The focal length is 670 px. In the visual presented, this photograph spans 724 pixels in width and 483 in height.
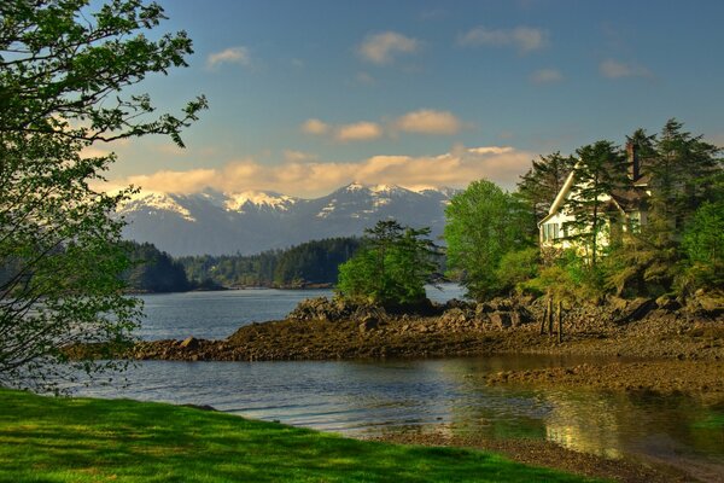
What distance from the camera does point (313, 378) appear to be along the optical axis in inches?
1791

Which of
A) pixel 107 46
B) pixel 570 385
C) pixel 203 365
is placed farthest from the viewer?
pixel 203 365

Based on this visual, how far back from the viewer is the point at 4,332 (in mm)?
15000

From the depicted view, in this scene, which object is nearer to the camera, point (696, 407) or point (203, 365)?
point (696, 407)

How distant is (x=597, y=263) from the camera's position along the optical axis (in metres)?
70.1

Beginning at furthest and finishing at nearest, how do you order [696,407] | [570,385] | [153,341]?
[153,341] > [570,385] > [696,407]

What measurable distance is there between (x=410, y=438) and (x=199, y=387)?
21.8 m

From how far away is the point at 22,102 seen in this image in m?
13.6

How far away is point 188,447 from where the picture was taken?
1714 centimetres

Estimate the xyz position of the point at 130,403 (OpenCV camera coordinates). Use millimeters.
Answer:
(-7742, 5438, 22594)

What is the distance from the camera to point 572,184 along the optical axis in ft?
253

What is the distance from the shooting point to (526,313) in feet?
230

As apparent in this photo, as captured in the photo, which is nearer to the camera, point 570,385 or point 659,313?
point 570,385

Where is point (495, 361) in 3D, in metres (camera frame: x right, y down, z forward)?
(9.89, 8.91, 50.03)

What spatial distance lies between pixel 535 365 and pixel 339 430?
22123 millimetres

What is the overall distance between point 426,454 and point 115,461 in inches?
320

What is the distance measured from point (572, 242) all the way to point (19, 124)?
67.0 metres

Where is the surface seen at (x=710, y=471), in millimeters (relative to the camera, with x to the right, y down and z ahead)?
(10551, 6967, 20438)

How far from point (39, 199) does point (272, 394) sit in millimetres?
25792

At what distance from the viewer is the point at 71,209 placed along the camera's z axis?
1636cm

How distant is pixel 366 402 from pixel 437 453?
1734 centimetres

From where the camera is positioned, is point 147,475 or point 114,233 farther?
point 114,233

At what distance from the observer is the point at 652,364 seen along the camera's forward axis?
141 feet
